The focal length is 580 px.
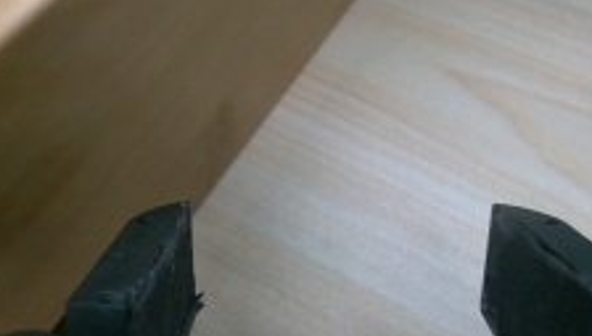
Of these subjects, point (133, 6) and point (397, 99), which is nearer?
point (133, 6)

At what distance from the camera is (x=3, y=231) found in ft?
0.267

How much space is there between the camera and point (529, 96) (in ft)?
0.521

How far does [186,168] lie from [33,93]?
5.1cm

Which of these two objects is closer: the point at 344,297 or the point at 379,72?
the point at 344,297

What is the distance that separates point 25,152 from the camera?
0.259 ft

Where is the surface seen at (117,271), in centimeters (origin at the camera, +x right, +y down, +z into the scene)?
(-2.2, 1.3, 6.9)

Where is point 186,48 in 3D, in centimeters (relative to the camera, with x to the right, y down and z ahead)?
(-2.0, -2.1, 10.5)

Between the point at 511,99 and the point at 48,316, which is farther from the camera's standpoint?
the point at 511,99

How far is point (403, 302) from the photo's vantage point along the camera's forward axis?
12.6 centimetres

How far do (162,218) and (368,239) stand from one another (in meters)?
0.061

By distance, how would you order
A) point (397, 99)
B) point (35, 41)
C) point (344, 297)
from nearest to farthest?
point (35, 41), point (344, 297), point (397, 99)

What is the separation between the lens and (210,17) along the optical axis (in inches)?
4.26

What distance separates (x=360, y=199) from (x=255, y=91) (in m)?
0.037

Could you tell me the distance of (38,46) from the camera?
2.89 inches

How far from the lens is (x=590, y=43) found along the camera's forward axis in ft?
0.557

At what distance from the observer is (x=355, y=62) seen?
0.166m

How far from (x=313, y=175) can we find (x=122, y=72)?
0.064m

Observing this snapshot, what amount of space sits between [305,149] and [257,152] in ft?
0.040

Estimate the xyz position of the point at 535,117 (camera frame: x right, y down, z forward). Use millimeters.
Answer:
(64, -13, 155)

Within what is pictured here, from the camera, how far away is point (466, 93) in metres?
0.159

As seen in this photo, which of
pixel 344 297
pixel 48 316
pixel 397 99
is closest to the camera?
pixel 48 316

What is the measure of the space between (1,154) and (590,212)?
0.128 meters
